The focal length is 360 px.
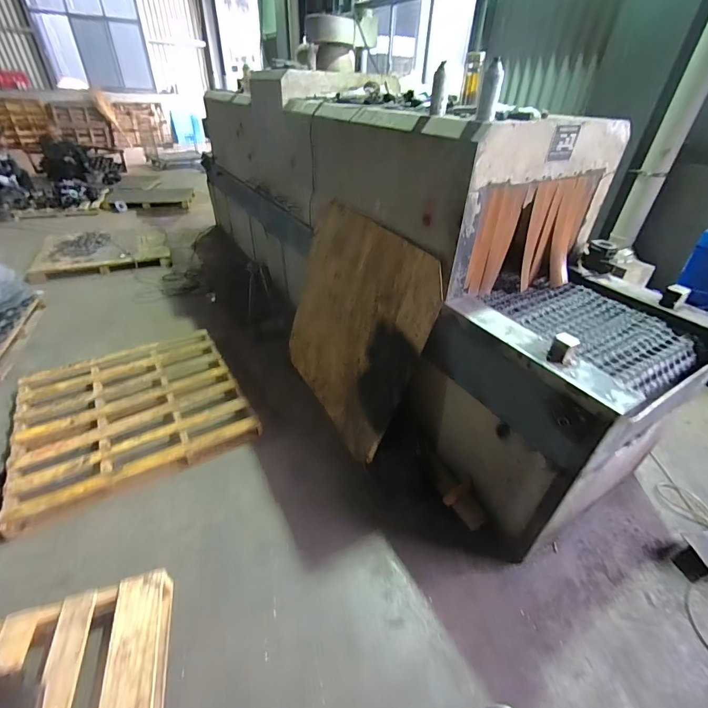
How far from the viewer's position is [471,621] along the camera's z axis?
4.116ft

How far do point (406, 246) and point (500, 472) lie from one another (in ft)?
3.249

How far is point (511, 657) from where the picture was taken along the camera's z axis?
117.9 cm

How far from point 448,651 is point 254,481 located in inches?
40.87

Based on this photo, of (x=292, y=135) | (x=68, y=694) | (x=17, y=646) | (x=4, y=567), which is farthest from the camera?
(x=292, y=135)

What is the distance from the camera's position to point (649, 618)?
4.222 feet

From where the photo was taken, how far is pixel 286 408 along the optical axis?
2233 mm

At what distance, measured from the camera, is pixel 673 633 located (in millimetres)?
1250

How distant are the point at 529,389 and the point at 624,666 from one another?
97.1 cm

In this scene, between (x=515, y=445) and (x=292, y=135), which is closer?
(x=515, y=445)

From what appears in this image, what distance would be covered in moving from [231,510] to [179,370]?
1.004m

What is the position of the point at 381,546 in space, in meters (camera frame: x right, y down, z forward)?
(0.115, 0.804, 1.507)

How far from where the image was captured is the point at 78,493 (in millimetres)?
1555

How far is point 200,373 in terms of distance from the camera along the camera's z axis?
2.229 m

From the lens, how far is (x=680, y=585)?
1.355 meters

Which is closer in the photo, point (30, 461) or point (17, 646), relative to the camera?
point (17, 646)

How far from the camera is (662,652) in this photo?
1.215 meters

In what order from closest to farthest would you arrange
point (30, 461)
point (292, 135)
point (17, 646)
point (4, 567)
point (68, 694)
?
point (68, 694) → point (17, 646) → point (4, 567) → point (30, 461) → point (292, 135)

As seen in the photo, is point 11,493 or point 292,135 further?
point 292,135

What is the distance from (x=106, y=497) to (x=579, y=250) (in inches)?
97.33

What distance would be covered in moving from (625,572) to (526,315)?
1.080 meters

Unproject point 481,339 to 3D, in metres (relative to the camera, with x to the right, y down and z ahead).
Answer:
(0.460, -0.052, 1.305)

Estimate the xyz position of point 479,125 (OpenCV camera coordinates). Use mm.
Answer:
(391, -711, 1124)
